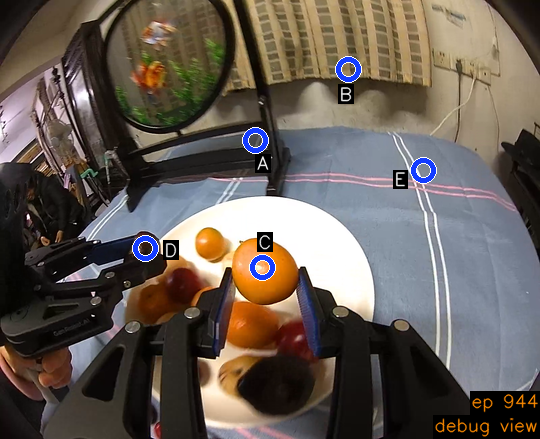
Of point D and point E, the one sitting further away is point E.
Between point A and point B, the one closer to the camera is point A.
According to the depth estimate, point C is 3.9 inches from the camera.
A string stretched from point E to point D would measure 14.7 inches.
